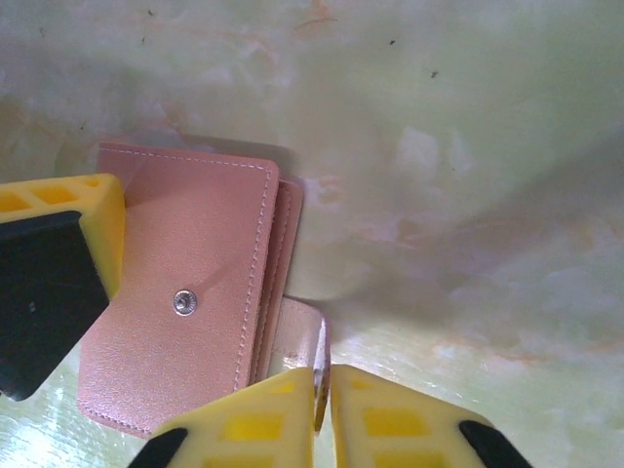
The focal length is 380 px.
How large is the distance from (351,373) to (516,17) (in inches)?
4.35

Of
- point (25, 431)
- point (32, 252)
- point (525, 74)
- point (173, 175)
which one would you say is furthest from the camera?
point (25, 431)

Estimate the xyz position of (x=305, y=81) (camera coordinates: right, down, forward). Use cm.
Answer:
(-0.3, -5.2, 12.9)

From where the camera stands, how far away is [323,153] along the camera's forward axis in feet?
0.42

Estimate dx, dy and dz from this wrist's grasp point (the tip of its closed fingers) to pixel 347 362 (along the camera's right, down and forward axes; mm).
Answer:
(10, 9, 42)

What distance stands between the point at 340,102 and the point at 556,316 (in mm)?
96

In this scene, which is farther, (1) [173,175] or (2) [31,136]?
(2) [31,136]

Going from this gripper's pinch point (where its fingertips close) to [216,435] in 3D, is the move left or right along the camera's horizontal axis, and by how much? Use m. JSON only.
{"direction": "left", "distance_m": 0.018}

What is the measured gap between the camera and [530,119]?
0.367 feet

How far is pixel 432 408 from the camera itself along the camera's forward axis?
6.8 centimetres

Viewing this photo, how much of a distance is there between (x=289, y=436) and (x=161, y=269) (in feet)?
0.30

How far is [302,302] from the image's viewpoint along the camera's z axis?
0.14 metres

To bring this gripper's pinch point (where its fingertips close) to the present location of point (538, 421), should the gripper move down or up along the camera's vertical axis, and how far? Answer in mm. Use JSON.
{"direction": "down", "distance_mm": 23}

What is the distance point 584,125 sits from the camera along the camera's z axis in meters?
0.11

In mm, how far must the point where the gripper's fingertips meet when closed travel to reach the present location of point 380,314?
44

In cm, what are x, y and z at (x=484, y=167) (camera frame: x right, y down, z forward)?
(5.2, -2.1, 11.7)

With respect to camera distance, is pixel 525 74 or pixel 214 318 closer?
pixel 525 74

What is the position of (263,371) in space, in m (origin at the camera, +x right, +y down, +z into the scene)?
(-0.019, 0.051, 0.140)

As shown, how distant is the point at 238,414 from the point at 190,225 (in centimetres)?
7.7

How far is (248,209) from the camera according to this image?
12.9 centimetres

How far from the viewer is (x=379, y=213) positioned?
0.415 feet

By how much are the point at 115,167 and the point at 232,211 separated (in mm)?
50

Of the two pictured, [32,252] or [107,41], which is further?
[107,41]

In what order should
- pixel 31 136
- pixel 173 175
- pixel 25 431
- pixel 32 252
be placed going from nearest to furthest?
pixel 32 252, pixel 173 175, pixel 31 136, pixel 25 431

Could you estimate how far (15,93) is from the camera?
16.2cm

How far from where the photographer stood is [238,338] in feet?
0.43
